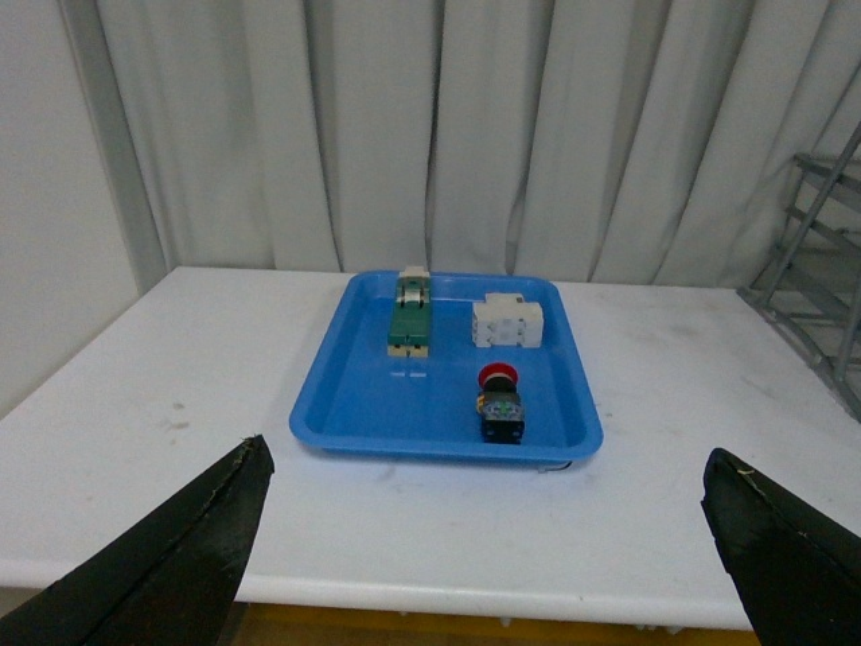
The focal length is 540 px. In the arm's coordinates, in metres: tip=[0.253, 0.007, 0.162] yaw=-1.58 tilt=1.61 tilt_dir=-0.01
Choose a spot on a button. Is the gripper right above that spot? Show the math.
Button: pixel (502, 405)
Spot straight below the gripper: below the image
Offset right in the image ≈ 0.058 m
Offset up in the image ≈ 0.302 m
Image right, in the arm's axes = (cos(yaw), sin(yaw)) = (cos(-1.58), sin(-1.58)) = (-0.009, -1.000)
Image up, in the arm's axes = (-sin(yaw), cos(yaw)) = (1.000, -0.009)
Move = offset right · image right + offset up · image up = 0.058 · (-0.009, -1.000) + 0.302 · (1.000, -0.009) = (0.301, -0.061) m
New position = tip + move = (0.253, 0.007) + (0.301, -0.061) = (0.554, -0.054) m
Length of the move = √(0.301² + (-0.061)²) = 0.307 m
Lined up (within 0.02 m)? 0.307 ≥ 0.02, so no
